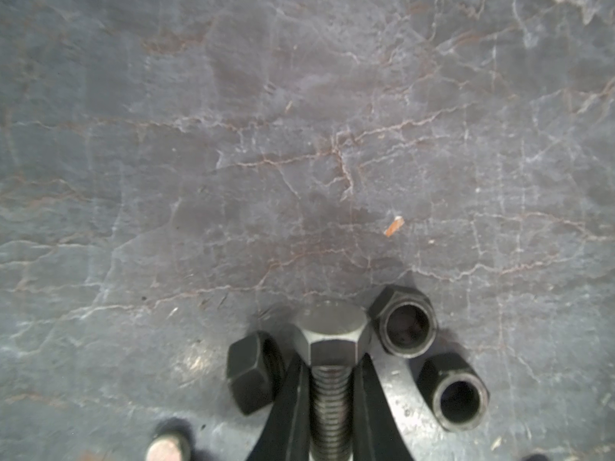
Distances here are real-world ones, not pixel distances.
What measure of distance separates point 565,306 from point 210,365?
14.1cm

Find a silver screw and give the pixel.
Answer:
(331, 339)

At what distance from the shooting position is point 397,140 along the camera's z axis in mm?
94

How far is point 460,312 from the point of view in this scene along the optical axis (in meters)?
0.097

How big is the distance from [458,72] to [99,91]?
131 mm

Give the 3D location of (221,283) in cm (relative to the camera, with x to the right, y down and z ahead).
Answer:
(-3.1, 1.8, 10.0)

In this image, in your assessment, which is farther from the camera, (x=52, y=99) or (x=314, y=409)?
(x=52, y=99)

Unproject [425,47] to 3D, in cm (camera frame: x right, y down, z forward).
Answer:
(4.5, -6.4, 9.1)

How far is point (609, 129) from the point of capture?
0.297 feet

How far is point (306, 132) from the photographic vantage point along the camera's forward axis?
0.095m

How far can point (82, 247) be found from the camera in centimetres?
10.1

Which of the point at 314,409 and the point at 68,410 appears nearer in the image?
the point at 314,409

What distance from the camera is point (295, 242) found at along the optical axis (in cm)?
9.8

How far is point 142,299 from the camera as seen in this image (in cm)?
10.1

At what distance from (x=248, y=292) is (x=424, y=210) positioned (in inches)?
2.87

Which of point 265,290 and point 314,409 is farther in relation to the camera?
point 265,290

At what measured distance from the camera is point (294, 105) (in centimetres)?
9.5

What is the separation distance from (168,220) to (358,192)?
71mm
